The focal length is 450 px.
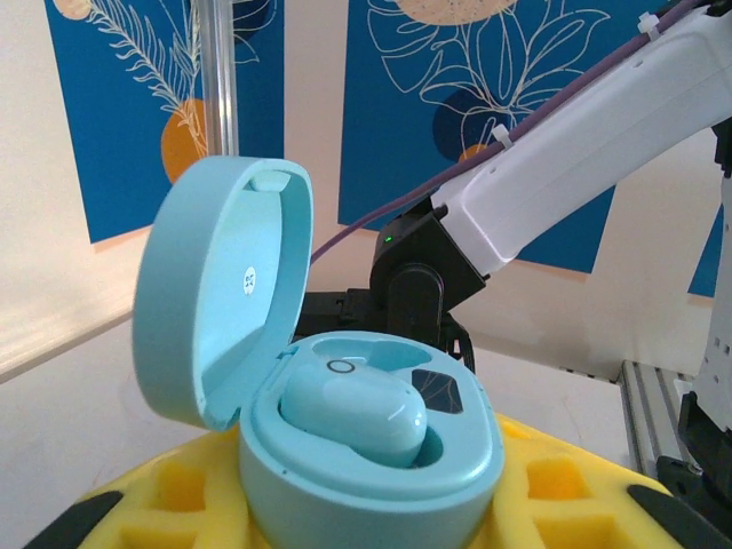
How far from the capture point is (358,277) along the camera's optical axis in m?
0.823

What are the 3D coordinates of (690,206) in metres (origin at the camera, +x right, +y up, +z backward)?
(0.425, 0.088, -0.584)

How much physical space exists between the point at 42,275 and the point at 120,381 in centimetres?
17.7

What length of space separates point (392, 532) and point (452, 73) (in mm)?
679

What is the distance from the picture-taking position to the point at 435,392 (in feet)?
0.289

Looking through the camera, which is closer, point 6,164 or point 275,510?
point 275,510

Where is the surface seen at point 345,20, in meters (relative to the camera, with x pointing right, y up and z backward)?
(-0.032, 0.386, -0.679)

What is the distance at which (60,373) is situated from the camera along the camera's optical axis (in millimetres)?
563

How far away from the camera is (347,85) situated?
2.334 ft

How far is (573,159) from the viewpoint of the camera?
0.834 feet

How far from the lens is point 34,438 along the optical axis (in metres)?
0.463

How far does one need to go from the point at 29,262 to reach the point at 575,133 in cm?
62.9

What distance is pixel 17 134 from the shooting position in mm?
522

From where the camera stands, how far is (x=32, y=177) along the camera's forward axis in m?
0.546

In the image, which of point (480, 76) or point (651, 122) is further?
point (480, 76)

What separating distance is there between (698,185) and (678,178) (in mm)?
24

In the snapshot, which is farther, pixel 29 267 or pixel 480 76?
pixel 480 76
